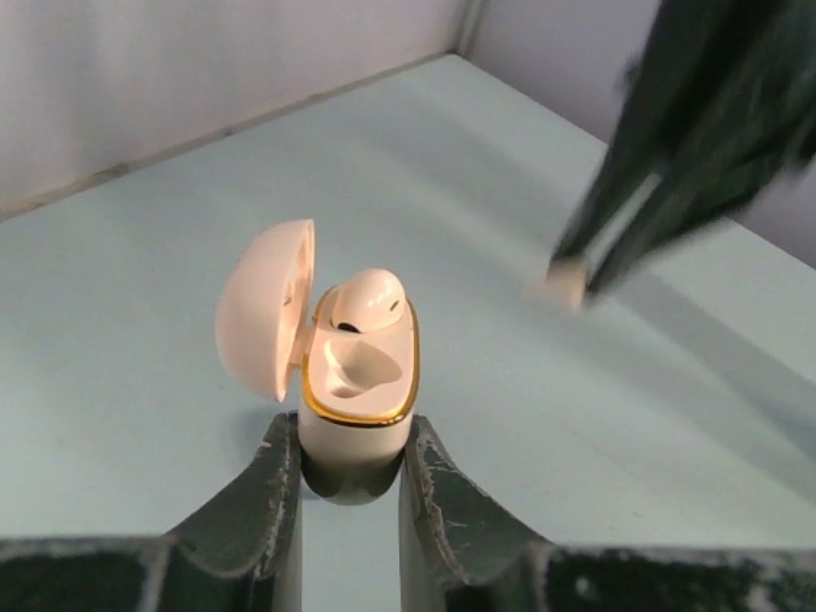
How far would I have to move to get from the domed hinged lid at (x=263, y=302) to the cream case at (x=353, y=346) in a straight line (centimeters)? 2 centimeters
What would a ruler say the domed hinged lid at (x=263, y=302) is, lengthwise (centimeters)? 3 centimeters
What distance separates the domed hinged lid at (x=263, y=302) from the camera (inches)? 5 inches
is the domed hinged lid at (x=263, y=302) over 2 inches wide no
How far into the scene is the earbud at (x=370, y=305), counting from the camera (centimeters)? 13 centimeters
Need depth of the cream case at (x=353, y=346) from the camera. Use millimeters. 127 millimeters
